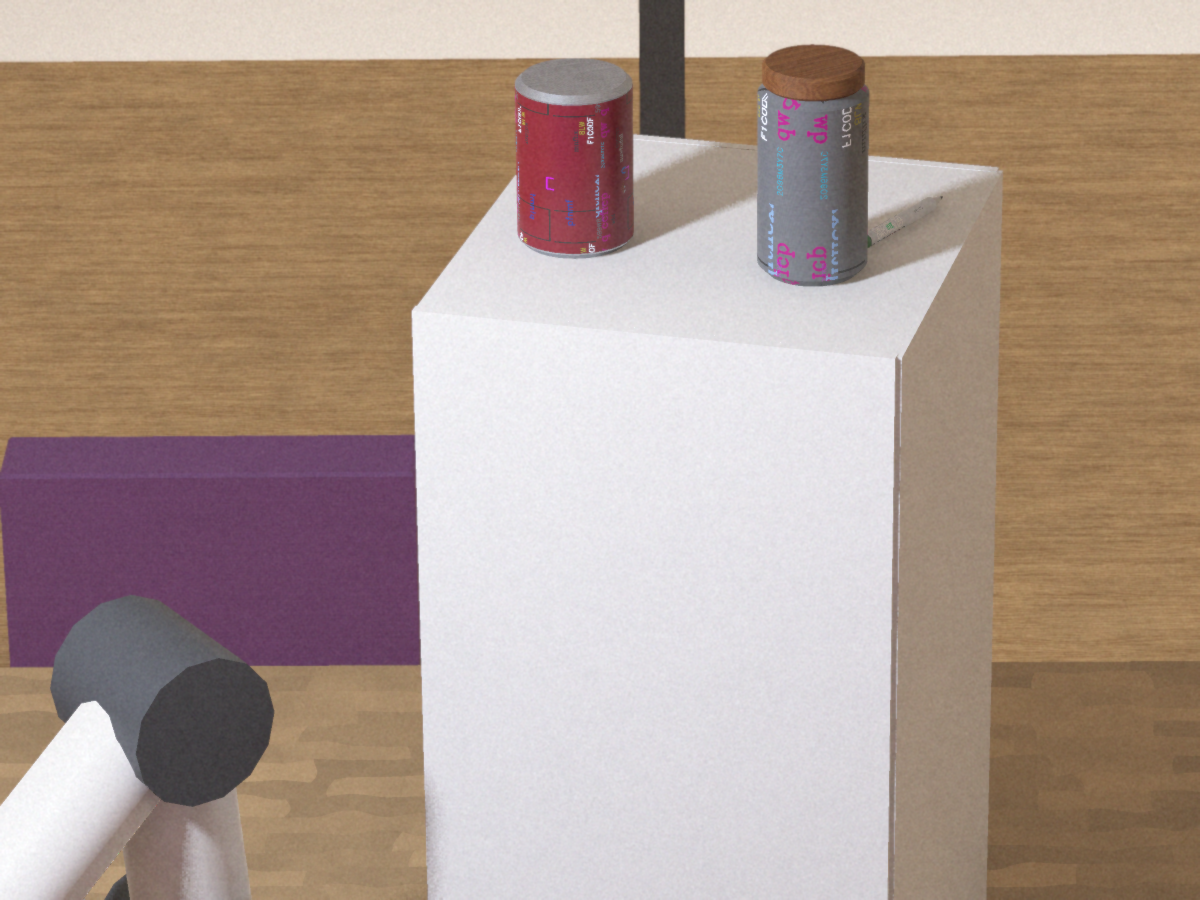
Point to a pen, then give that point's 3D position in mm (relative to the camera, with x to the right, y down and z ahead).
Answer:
(902, 219), at (192, -147, 3478)

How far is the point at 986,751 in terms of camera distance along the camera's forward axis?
3.74m

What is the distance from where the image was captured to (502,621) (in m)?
3.45

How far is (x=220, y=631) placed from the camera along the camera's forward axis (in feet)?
19.49

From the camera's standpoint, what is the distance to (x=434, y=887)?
3541mm

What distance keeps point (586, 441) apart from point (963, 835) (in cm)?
47.9

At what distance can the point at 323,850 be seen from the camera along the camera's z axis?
3.88m

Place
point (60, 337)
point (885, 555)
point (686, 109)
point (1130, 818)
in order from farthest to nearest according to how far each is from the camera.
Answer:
point (686, 109), point (60, 337), point (1130, 818), point (885, 555)

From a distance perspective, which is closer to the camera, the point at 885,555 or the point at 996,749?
the point at 885,555

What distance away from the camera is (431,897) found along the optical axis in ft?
11.63

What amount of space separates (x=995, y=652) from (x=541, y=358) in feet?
8.82

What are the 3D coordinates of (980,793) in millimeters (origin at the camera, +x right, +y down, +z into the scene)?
(260, 235, 3734)

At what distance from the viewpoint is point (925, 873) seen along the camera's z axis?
140.10 inches

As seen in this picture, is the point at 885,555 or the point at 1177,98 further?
the point at 1177,98

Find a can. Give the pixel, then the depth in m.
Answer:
(574,158), 3.412 m

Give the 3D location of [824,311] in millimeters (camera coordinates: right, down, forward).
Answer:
(138, -85, 3365)

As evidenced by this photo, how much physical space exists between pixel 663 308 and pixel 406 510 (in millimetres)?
2524

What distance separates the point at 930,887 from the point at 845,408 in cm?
41.2

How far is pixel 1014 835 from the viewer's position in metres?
3.89
